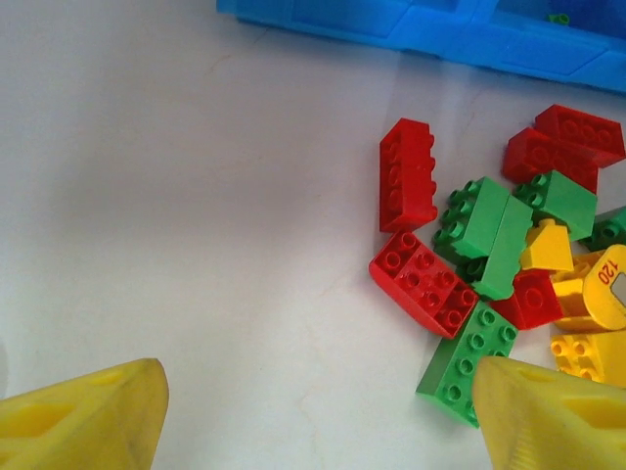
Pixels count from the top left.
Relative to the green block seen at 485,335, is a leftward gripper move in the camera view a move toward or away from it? away from
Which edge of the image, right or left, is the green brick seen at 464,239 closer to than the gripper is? right
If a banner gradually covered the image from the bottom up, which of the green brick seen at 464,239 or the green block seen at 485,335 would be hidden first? the green block
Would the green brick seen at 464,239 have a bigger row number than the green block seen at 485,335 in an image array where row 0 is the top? no
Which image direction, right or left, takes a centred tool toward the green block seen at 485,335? right
